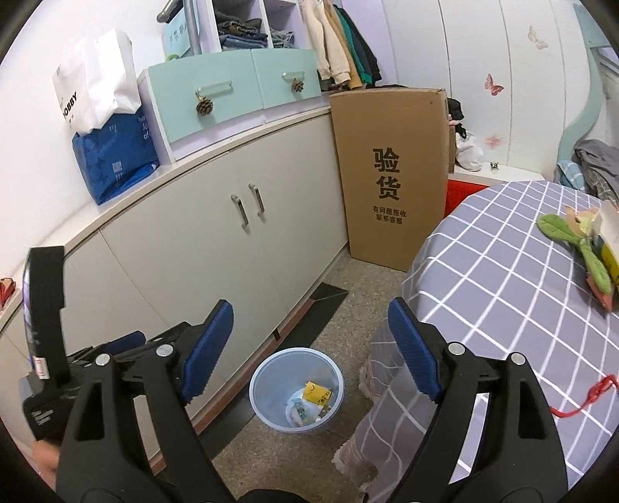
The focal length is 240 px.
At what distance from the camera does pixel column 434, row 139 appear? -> 698 mm
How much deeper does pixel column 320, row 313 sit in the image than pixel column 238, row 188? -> 390 mm
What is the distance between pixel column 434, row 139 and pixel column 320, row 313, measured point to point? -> 837 mm
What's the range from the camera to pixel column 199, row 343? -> 76 mm
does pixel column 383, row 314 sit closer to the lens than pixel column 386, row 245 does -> yep
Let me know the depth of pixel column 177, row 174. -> 466 mm
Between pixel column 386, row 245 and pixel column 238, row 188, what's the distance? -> 741 mm
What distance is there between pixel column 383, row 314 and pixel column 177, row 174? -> 898 mm
